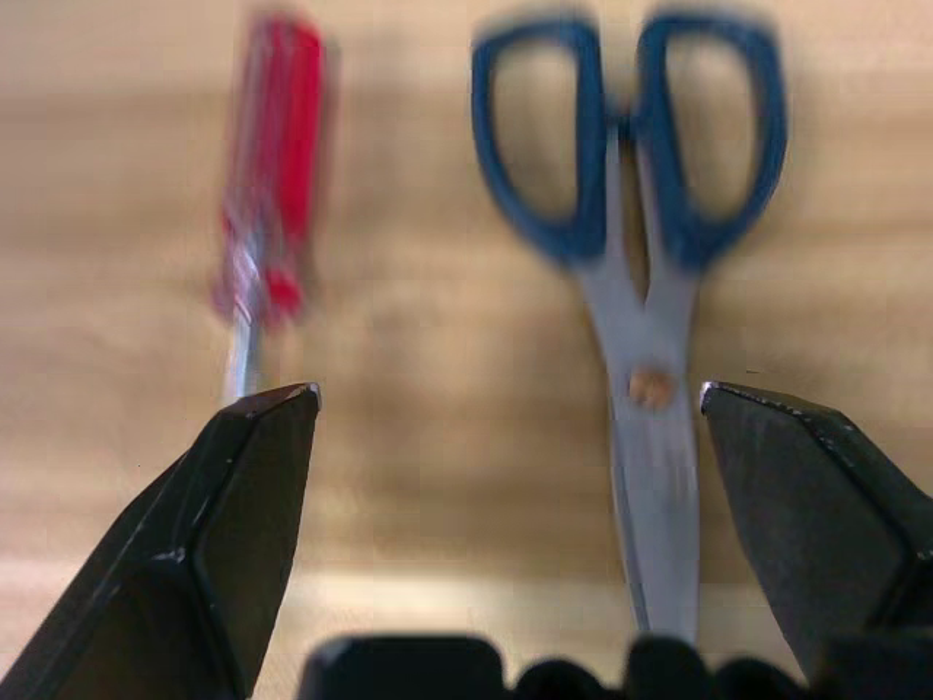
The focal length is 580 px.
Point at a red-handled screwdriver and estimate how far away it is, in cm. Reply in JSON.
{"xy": [270, 181], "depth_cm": 14.6}
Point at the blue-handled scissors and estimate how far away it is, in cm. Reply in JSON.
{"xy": [643, 334], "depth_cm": 13.2}
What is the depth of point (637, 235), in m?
0.143
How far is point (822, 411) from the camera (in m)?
0.078
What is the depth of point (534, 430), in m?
0.136
